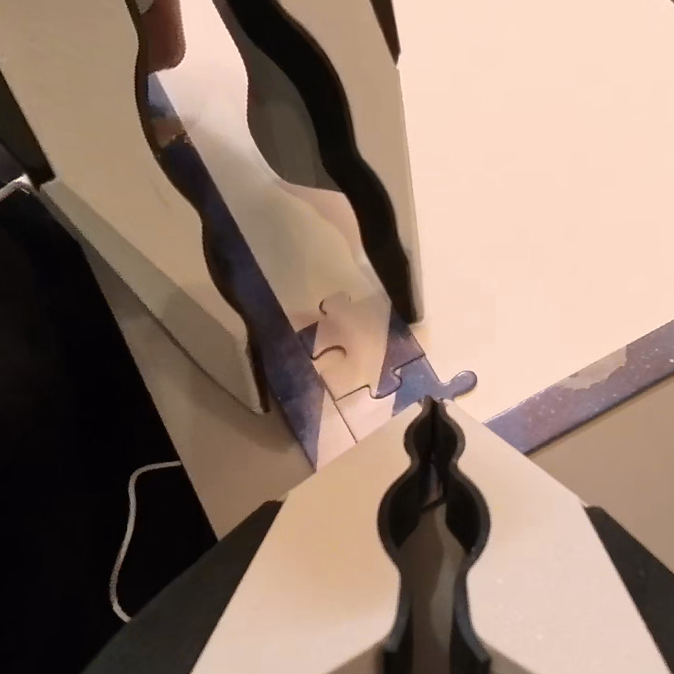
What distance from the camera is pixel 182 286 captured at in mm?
126

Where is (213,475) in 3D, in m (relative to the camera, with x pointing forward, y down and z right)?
(0.158, 0.043, -0.034)

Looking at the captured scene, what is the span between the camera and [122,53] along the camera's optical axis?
0.399 ft

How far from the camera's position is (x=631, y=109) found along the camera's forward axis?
19.5 centimetres

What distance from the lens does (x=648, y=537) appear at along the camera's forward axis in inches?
4.87

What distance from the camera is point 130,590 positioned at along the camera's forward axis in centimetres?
17.5

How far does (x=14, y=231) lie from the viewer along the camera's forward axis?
0.20m

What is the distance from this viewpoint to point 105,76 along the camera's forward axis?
0.12m

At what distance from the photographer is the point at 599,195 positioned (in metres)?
0.18

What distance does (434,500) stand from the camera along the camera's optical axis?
0.461 feet
